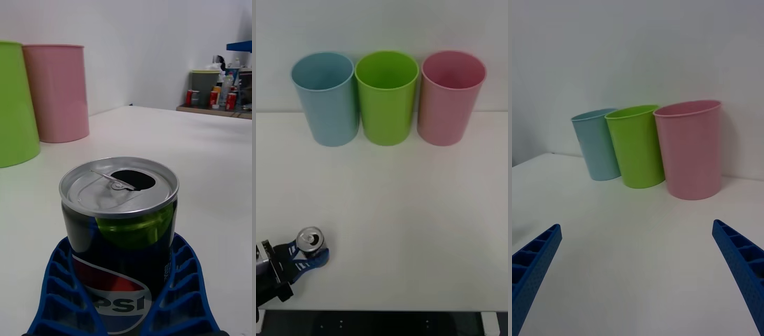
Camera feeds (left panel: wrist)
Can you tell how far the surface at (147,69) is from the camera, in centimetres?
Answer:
102.8
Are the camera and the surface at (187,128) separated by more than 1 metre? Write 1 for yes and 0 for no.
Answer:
0
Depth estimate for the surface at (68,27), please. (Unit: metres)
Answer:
0.614
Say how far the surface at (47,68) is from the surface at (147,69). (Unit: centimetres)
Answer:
69.9
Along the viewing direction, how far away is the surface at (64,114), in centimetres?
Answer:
50.9
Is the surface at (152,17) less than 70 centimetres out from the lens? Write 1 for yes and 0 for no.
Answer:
0
